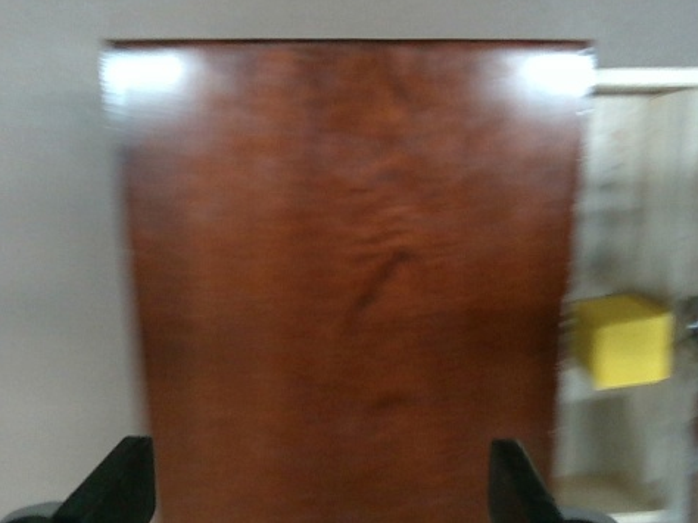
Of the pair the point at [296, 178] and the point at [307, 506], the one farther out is the point at [307, 506].
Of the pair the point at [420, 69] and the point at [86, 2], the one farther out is the point at [86, 2].
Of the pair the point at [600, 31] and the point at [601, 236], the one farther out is the point at [600, 31].
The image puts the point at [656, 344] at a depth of 14.8 in.
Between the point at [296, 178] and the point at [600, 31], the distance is 13.8 in.
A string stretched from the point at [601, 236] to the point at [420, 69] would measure 8.2 in.
